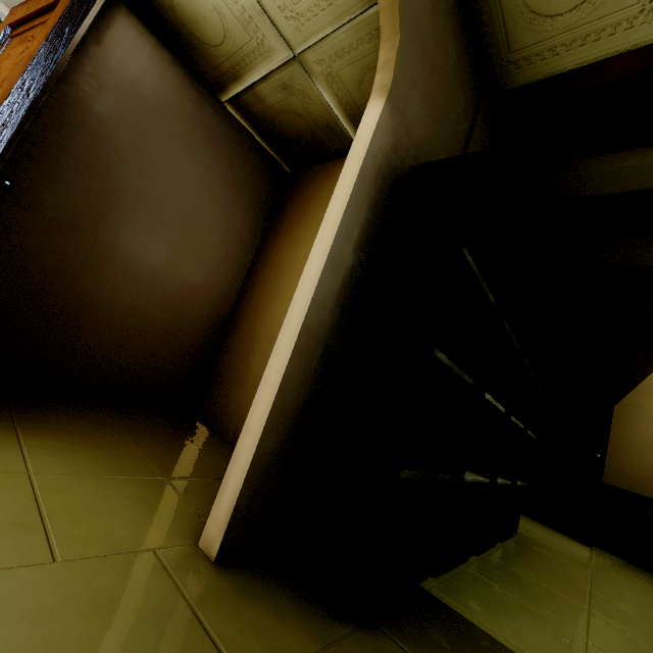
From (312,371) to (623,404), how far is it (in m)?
5.24

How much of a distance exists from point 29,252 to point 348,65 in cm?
250

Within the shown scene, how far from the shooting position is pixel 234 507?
105cm

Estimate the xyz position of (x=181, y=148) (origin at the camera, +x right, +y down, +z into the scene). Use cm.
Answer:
(-124, -152, 278)

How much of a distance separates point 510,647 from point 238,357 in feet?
8.07

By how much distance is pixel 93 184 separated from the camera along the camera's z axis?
2.37 m

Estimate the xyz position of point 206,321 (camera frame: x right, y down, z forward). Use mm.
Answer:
(-1155, -44, 3145)

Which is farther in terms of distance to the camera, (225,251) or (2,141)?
(225,251)

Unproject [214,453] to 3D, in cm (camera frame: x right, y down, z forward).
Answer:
(-74, 84, 216)

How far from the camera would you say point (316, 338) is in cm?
124

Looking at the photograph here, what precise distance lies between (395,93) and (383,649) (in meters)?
1.98

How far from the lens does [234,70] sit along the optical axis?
2625 mm

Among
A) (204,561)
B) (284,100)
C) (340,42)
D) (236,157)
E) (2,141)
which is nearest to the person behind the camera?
(204,561)

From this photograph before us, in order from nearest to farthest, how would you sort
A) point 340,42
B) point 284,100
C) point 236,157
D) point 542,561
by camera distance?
point 340,42 → point 542,561 → point 284,100 → point 236,157

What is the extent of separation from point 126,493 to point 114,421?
1.01 m

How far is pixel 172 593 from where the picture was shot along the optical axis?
0.84 meters

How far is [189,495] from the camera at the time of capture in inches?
56.1

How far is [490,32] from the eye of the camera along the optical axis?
1850mm

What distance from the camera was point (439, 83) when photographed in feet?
5.53

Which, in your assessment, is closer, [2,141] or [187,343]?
[2,141]

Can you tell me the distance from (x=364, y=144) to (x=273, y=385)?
1037mm

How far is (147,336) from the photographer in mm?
2768

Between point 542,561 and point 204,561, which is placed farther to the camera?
point 542,561
